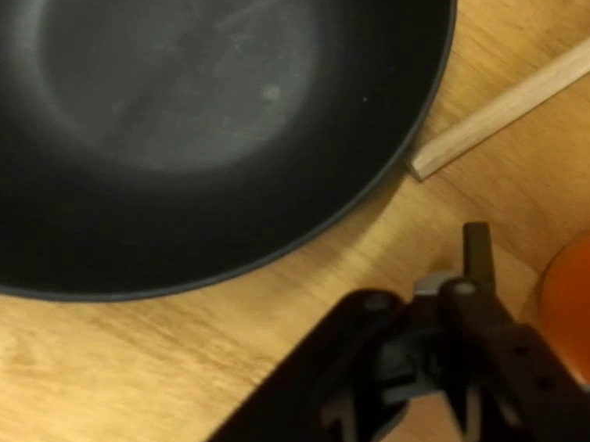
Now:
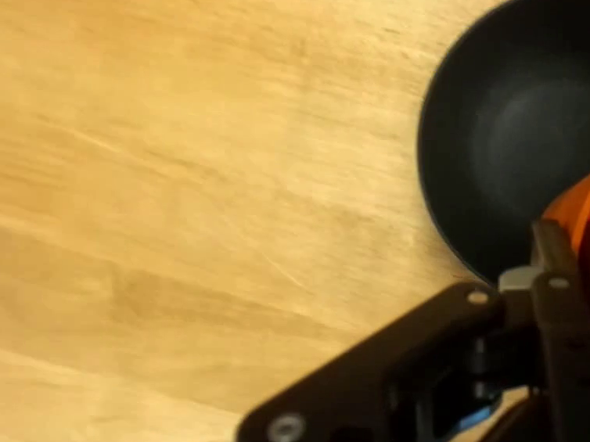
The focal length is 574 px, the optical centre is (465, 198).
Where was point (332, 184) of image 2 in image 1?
out of view
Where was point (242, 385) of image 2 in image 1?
out of view
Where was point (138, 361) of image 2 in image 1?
out of view
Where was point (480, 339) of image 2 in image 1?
on the gripper
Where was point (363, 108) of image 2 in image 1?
out of view
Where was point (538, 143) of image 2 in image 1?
[160, 19]
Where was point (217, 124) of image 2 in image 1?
out of view
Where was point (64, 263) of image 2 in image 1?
out of view
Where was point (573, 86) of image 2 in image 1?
out of view
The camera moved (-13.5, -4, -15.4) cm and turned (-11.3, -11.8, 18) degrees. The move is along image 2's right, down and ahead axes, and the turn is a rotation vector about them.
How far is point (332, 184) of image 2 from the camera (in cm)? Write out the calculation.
In image 1: out of view, so can't triangulate
Estimated depth ≈ 37.9 cm
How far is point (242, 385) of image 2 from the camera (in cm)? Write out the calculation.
In image 1: out of view, so can't triangulate
Estimated depth ≈ 39.3 cm
